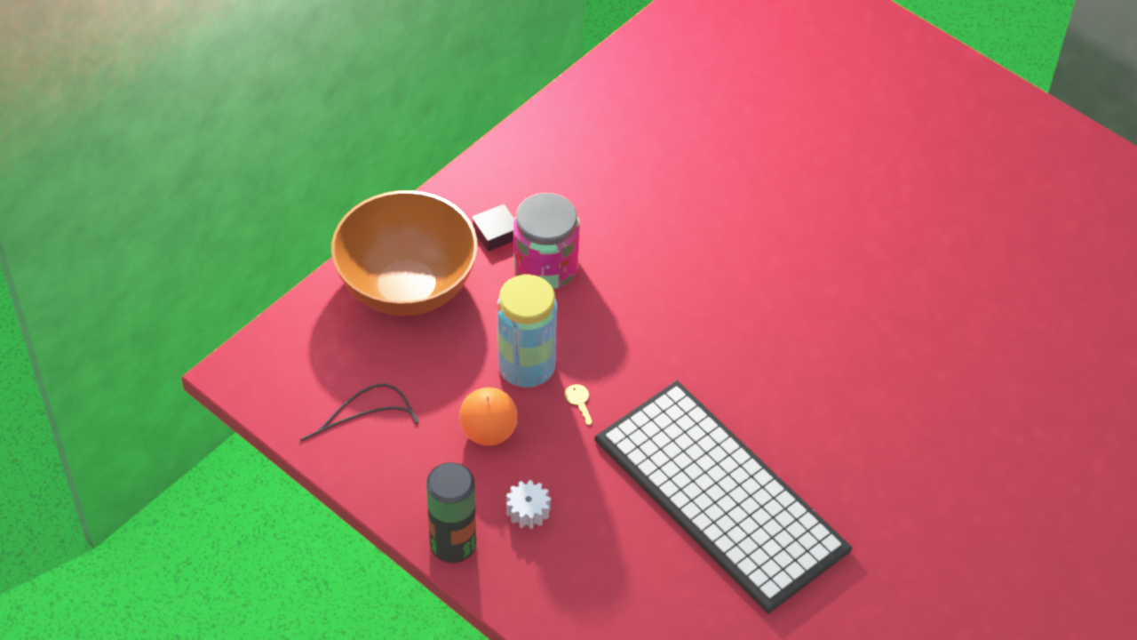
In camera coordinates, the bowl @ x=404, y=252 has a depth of 8.7 ft.
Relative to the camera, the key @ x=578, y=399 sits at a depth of 8.3 ft.
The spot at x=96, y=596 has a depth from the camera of 10.5 ft.
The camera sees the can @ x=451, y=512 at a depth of 7.6 ft.
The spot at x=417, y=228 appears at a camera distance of 8.7 ft.
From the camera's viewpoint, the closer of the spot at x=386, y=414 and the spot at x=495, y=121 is the spot at x=386, y=414.
